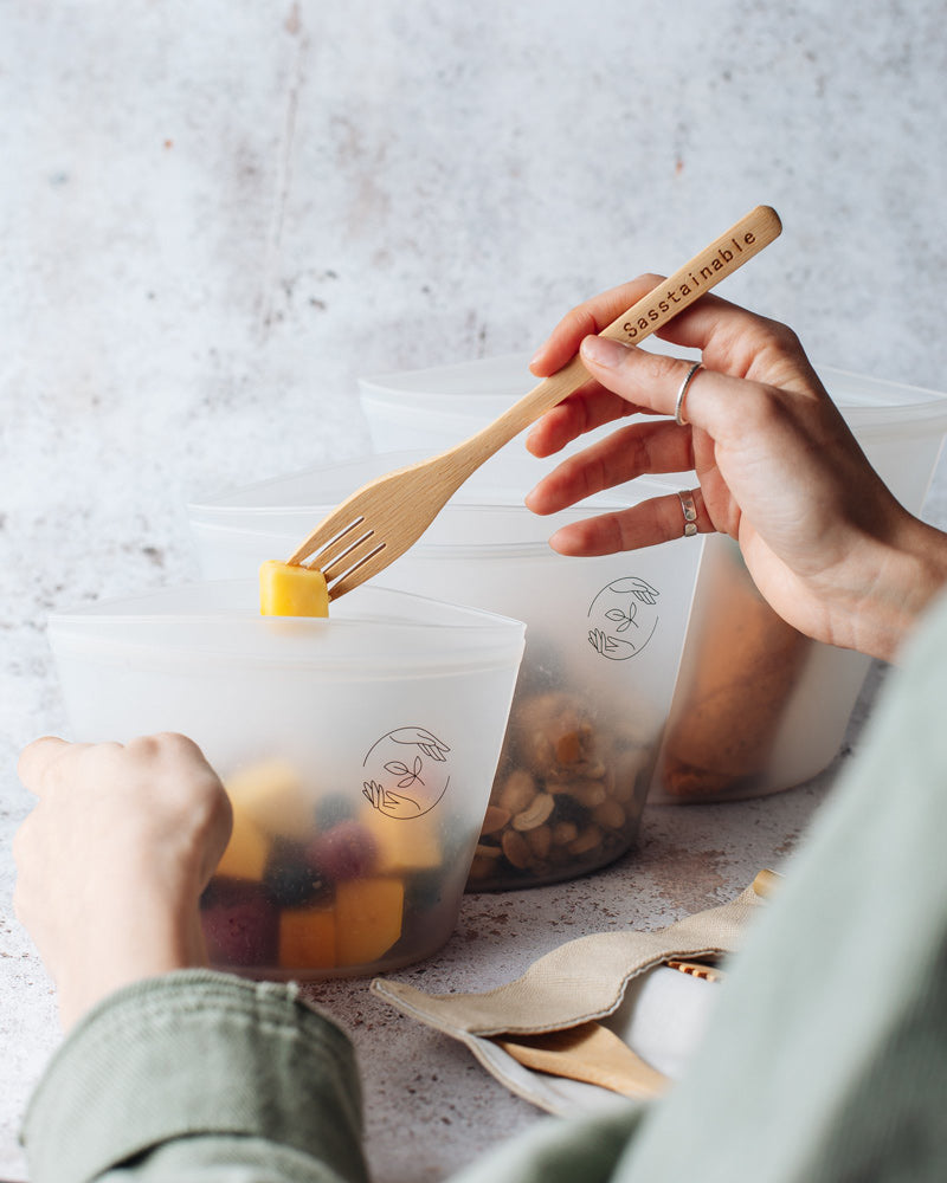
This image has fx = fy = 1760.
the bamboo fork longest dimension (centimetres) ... 19
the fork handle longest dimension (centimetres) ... 13
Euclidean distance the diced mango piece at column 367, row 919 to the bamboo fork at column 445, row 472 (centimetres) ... 14
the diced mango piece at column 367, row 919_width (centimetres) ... 2
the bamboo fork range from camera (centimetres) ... 57
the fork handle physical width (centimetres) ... 1
